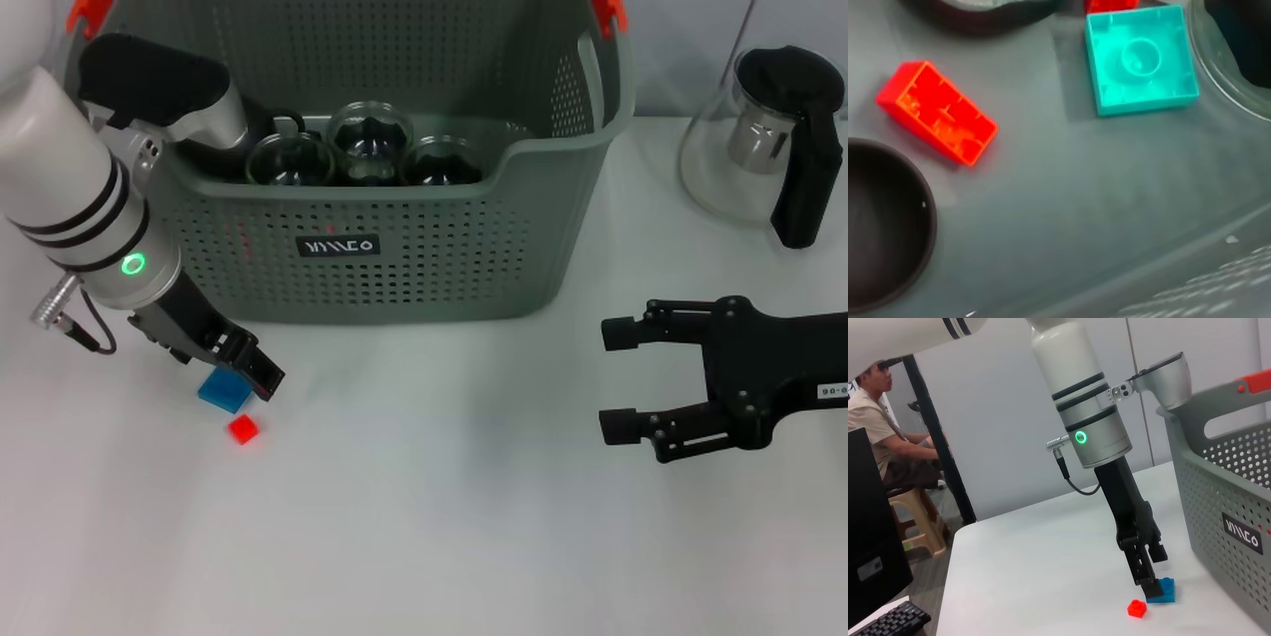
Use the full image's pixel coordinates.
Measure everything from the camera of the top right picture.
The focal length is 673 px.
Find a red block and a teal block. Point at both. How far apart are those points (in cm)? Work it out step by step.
Red block: pixel (937, 113), depth ≈ 20.5 cm
Teal block: pixel (1140, 58), depth ≈ 21.7 cm
Difference across the image ≈ 6.6 cm
Depth difference = 21.7 − 20.5 = 1.2 cm
Distance = √(difference across the image² + depth difference²) = √(6.6² + 1.2²) = 6.7 cm
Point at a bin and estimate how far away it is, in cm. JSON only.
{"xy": [1067, 207], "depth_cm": 21.3}
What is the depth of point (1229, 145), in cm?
22.1
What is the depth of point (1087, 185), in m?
0.21
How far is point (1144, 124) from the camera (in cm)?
22.1
